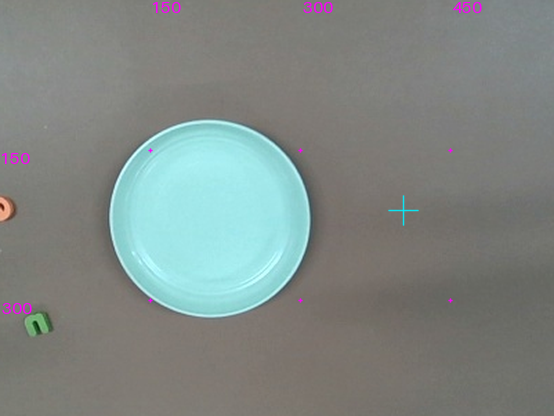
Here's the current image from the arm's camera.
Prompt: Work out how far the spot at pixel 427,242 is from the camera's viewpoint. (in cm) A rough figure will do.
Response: 57cm, roughly.

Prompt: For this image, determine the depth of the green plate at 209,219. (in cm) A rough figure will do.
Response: That's 54cm.

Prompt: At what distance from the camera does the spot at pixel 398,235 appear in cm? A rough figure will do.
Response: I'd estimate 57cm.

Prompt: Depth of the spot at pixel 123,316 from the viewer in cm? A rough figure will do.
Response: 56cm from the camera.

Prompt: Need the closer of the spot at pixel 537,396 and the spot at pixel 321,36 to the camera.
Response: That would be the spot at pixel 321,36.

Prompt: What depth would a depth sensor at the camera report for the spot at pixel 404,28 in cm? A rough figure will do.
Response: Close to 53cm.

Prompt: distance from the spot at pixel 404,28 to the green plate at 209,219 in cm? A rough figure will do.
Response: Roughly 26cm.

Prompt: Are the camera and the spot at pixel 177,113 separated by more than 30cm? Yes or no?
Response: yes

